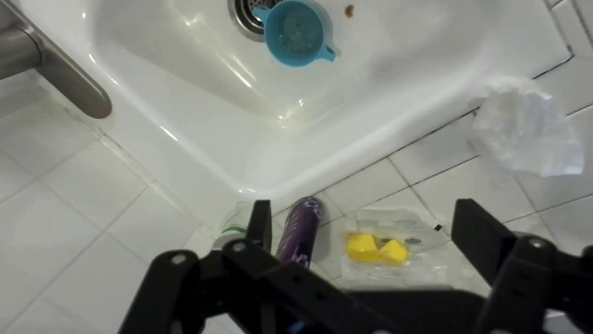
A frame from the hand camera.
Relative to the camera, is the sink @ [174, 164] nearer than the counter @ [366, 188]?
nope
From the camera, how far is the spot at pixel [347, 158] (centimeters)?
roughly 44.9 cm
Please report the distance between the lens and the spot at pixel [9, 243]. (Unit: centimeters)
roughly 41.5 cm
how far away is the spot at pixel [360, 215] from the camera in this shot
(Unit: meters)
roughly 0.499 m
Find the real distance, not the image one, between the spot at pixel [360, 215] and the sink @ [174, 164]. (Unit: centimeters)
roughly 30.2 cm
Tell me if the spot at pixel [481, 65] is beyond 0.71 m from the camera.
nope
